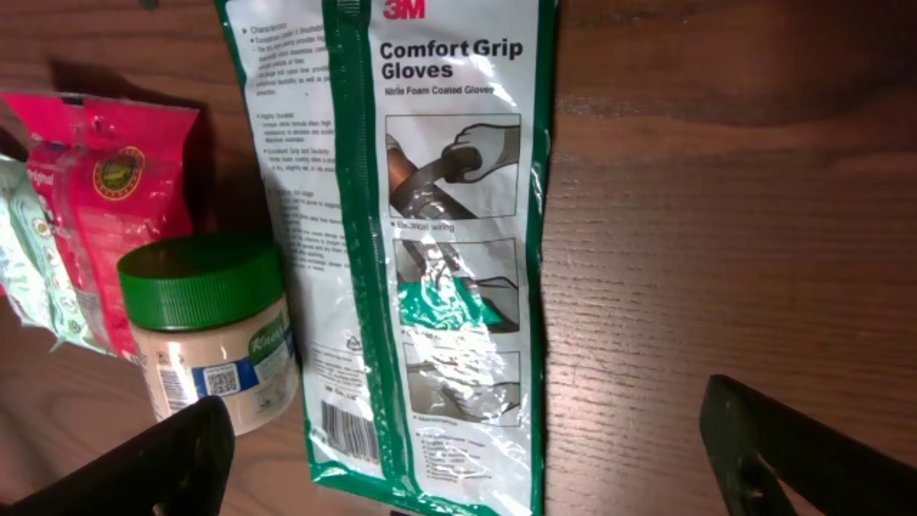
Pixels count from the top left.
Suppose a hand presses on the camera-view left side of the jar and shoves it sideways; will the jar go toward the gripper or away from the gripper?
toward the gripper
Sharing only one half of the picture, right or left, which half would mostly leave out the red snack pouch?
right
If the camera panned right, would the jar's distance from the centre of the view grow?
yes
